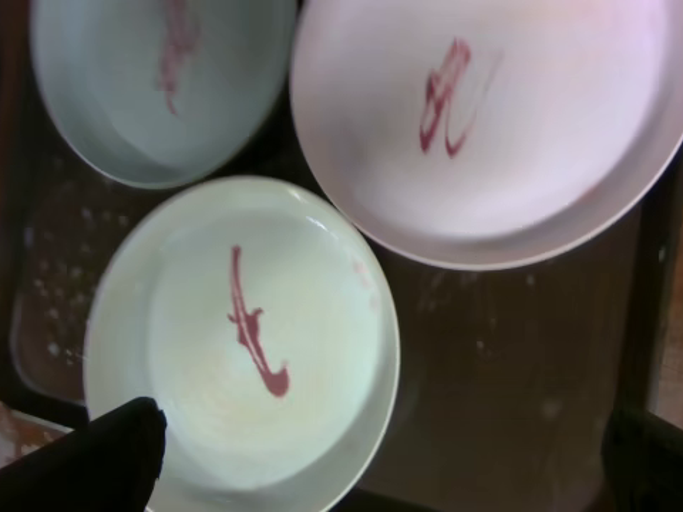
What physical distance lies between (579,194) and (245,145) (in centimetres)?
17.8

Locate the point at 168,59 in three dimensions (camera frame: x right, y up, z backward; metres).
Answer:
(-0.108, 0.124, -0.298)

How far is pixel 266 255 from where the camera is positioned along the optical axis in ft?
0.895

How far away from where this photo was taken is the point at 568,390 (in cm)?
21.1

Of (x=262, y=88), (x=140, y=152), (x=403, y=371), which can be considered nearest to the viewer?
(x=403, y=371)

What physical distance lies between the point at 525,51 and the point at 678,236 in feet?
0.370

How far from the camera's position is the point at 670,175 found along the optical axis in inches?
7.91

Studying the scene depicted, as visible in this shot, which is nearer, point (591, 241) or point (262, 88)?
point (591, 241)

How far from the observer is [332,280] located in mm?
258

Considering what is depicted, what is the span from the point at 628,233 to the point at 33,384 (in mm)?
385

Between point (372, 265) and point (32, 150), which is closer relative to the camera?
point (372, 265)

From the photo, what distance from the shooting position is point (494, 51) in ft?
0.725

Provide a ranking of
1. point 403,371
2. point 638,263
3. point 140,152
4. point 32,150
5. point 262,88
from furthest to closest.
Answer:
point 32,150 → point 140,152 → point 262,88 → point 403,371 → point 638,263

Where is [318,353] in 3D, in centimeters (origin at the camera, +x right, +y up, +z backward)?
(-1.2, -5.4, -25.9)

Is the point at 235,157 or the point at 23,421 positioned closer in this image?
the point at 235,157

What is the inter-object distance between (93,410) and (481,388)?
0.235 metres

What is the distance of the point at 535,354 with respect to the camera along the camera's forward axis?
217mm

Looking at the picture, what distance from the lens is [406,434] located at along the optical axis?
0.238 metres

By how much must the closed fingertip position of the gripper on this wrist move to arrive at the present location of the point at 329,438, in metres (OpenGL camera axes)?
(-0.014, -0.065, -0.159)

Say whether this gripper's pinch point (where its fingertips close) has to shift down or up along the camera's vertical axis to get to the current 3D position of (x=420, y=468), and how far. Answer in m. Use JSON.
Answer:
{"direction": "down", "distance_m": 0.075}

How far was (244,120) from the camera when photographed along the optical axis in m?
0.277

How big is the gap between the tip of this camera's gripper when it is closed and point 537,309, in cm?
15.2

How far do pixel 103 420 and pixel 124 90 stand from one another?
0.285m

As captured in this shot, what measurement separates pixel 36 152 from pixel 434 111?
0.293 m

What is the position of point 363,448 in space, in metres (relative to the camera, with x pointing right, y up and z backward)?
(0.012, -0.102, -0.244)

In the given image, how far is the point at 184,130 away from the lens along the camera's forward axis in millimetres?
295

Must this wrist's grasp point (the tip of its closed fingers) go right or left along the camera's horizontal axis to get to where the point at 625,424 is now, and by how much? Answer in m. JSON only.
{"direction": "right", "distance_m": 0.046}
